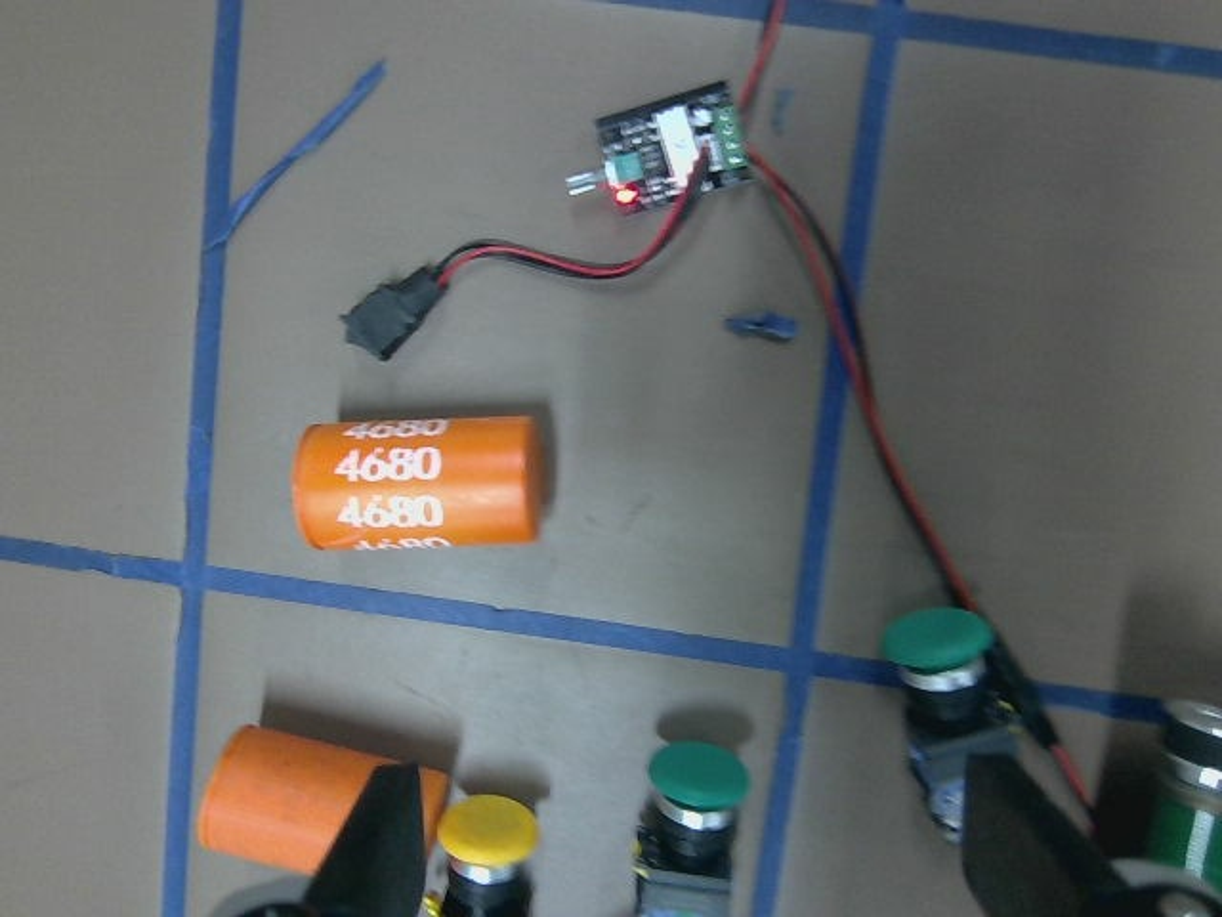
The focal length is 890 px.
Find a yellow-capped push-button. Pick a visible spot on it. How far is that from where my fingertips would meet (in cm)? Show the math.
Where the fingertips would meet: pixel (684, 779), depth ≈ 16.0 cm
Yellow-capped push-button: pixel (489, 831), depth ≈ 33.4 cm
Forward = object depth − fingertip depth = 33.4 − 16.0 = 17.4 cm
Right of the fingertips ≈ -6.0 cm
Down from the fingertips ≈ 8.2 cm
Distance = √(forward² + right² + down²) = √(17.4² + (-6.0)² + 8.2²) = 20.1 cm
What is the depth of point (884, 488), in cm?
33.8
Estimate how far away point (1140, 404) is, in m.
0.330
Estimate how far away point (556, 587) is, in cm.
34.7
